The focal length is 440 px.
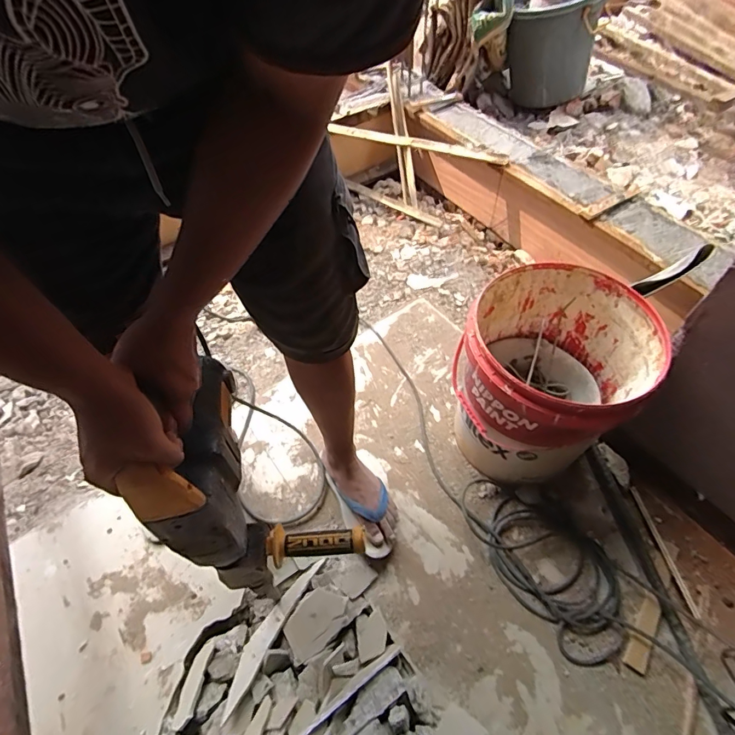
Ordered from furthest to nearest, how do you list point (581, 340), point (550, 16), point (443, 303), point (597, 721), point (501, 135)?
point (550, 16) > point (501, 135) > point (443, 303) > point (581, 340) > point (597, 721)

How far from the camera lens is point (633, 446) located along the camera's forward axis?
0.96 meters

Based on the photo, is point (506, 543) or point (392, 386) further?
point (392, 386)

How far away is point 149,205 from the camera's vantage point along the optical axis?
449 millimetres

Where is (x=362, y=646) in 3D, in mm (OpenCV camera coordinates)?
(-9, 505, 789)

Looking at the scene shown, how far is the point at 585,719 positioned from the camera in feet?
2.39

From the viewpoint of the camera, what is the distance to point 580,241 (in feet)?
4.07

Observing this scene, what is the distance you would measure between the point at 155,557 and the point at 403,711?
1.798ft

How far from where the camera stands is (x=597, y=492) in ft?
3.11

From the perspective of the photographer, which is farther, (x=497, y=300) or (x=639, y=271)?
(x=639, y=271)

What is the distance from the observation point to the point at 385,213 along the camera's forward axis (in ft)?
5.24

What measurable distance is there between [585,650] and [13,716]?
2.853ft

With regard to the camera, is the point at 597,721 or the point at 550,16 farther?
the point at 550,16

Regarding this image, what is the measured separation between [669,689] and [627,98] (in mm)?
2071

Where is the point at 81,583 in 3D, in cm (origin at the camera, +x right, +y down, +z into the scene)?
(-57.0, 43.0, 86.6)

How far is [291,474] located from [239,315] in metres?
0.56

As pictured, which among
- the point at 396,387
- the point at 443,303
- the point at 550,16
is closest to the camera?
the point at 396,387

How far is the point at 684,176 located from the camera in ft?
5.17

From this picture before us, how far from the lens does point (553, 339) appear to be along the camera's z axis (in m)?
0.94

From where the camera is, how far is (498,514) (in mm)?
916

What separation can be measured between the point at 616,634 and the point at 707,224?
128.9 centimetres

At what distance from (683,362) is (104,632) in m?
1.15

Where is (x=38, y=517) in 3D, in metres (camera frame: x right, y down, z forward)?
(-0.720, 0.328, 0.952)
